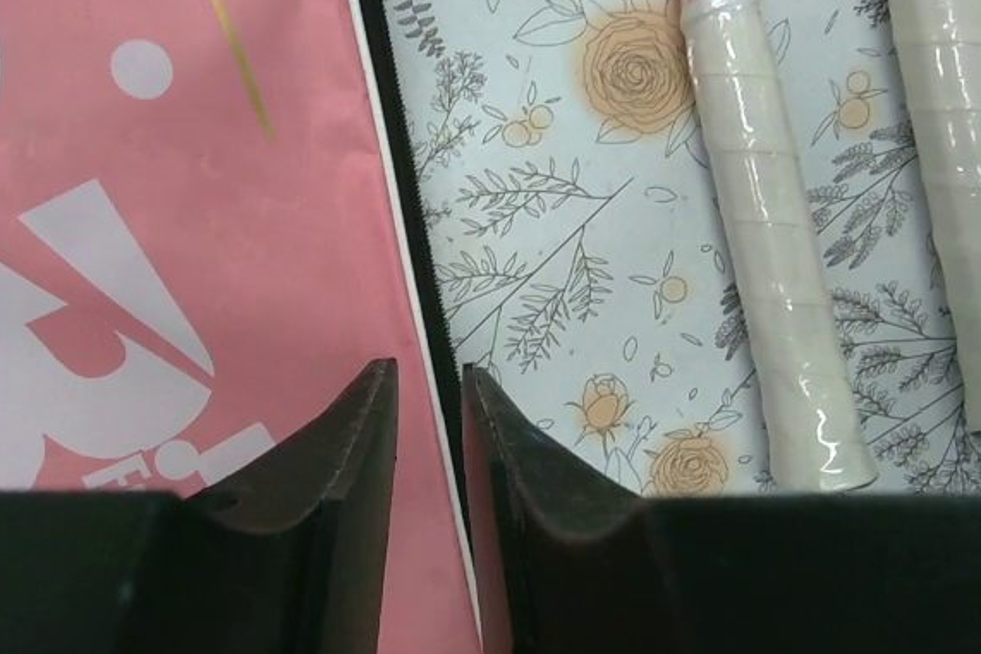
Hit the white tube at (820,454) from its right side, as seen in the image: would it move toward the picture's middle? yes
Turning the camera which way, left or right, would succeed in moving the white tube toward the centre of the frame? right
